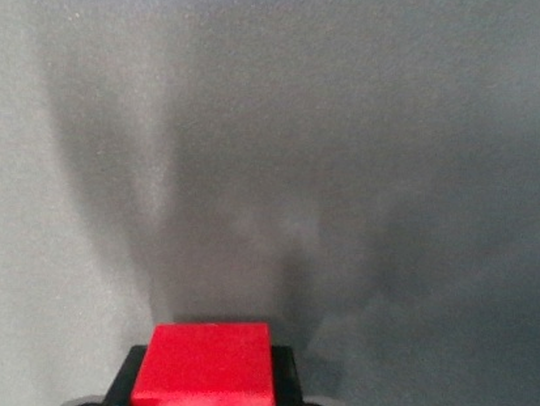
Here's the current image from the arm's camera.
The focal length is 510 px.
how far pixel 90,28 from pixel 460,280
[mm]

129 millimeters

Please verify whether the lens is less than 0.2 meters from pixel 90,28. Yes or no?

yes

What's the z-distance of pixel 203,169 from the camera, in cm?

14.4 centimeters

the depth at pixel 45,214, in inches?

5.8 inches

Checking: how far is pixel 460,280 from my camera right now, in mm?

159 millimeters

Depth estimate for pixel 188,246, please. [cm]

15.3 centimeters

